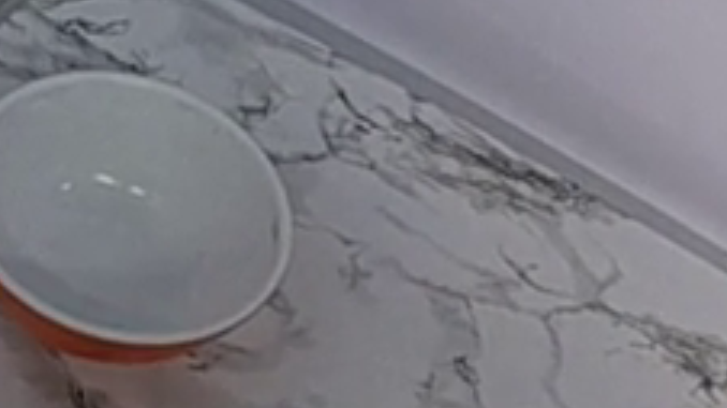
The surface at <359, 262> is 0.0 centimetres above the table.
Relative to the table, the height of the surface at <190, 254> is 2.5 centimetres.
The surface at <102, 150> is 3.7 centimetres above the table.
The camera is 33.4 centimetres above the table.
